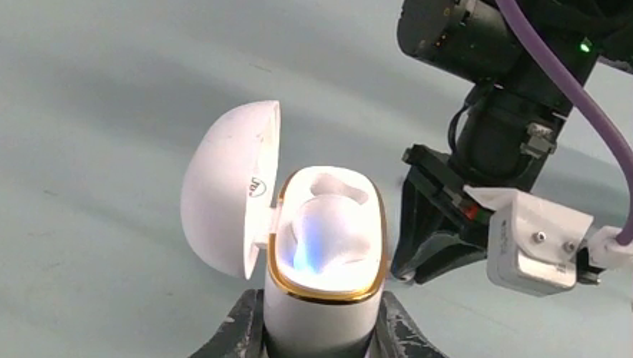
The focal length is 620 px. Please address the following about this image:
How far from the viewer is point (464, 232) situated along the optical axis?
36.2cm

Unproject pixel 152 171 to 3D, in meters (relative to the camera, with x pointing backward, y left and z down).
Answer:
(-0.506, 0.133, -0.006)

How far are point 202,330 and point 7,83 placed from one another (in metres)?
0.29

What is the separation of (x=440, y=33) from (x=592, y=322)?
290 millimetres

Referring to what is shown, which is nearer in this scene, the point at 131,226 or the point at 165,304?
the point at 165,304

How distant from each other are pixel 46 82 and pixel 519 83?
40.7cm

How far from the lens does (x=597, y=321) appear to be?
0.48 meters

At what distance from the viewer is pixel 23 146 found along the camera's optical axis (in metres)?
0.50

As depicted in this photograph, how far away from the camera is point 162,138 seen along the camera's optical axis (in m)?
0.53

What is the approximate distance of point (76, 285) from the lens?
0.42m

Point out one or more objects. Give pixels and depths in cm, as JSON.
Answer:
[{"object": "white charging case", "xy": [325, 272], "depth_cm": 11.0}]

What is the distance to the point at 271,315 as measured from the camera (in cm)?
11.8

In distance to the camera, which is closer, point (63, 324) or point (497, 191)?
point (497, 191)

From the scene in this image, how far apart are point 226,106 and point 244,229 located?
47.5 cm

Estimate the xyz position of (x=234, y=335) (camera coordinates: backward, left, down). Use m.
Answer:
(-0.111, 0.015, 0.029)

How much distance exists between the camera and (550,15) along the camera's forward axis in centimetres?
32.8

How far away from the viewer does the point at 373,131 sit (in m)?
0.59
